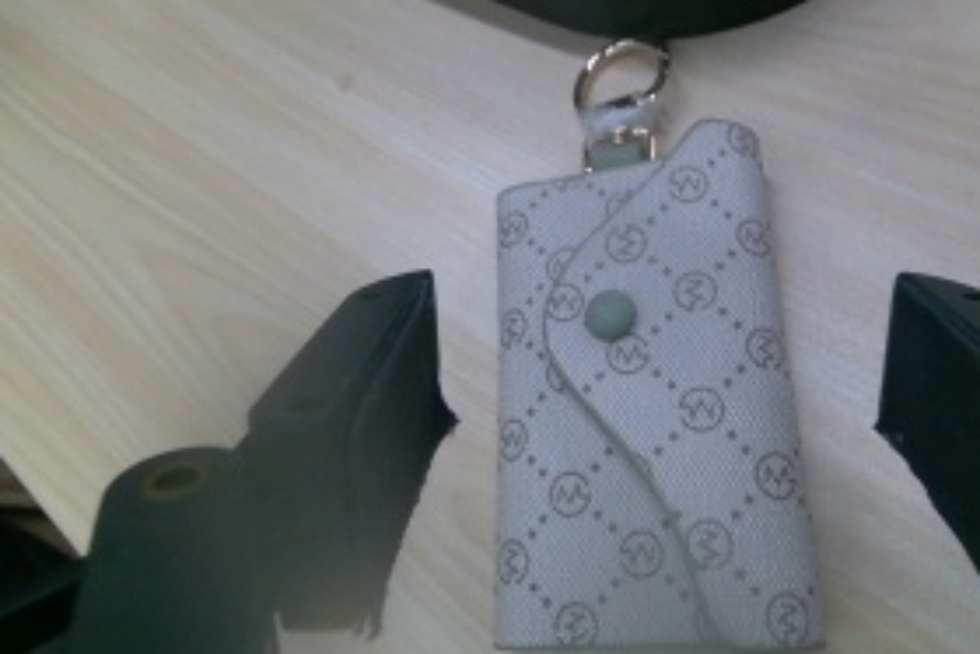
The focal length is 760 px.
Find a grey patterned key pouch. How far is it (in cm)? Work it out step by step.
Position in the image: (652, 519)
Opposite edges: (661, 162), (661, 645)
Size in the image = 645 - 162 = 483 px
Real size ≈ 9.6 cm
Depth = focal length · real size / size in the image = 760 · 9.6 / 483 = 15.1 cm
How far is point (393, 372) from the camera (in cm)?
8.2
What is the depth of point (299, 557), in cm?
7.0
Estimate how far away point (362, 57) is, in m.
0.240
